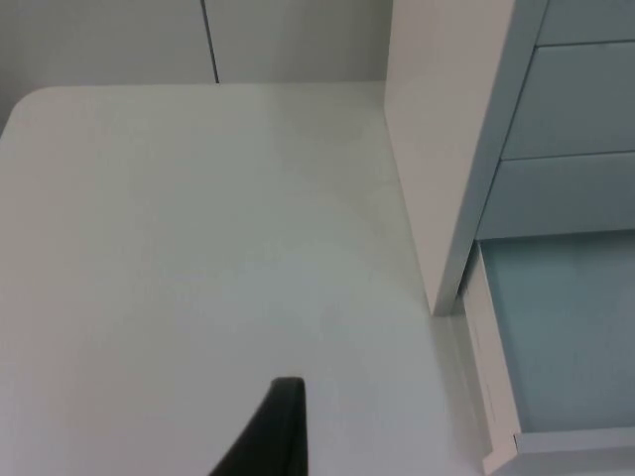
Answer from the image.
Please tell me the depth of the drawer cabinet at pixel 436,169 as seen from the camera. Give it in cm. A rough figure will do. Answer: 44 cm
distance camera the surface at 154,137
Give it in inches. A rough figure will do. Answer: 25 in
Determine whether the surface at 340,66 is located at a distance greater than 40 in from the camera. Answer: nope
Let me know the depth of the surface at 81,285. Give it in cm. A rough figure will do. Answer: 51 cm
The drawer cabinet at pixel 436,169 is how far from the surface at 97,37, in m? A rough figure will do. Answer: 0.40 m
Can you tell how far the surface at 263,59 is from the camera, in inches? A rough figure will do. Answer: 26 in
